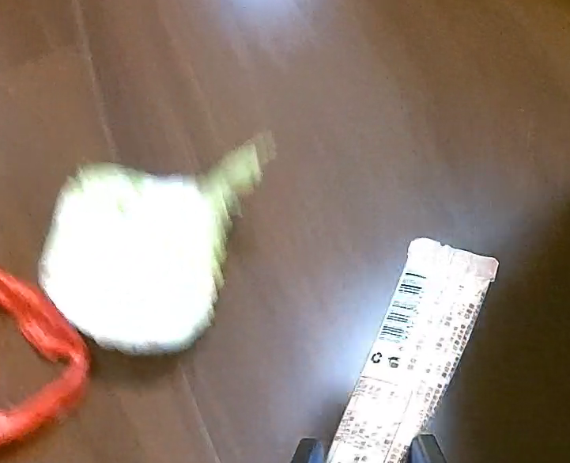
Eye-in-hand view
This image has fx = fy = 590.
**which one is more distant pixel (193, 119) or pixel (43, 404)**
pixel (193, 119)

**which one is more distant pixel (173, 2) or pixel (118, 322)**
pixel (173, 2)

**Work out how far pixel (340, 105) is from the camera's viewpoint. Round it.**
0.32 m

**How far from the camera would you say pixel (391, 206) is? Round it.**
0.29 m

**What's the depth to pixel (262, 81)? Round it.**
0.33 m

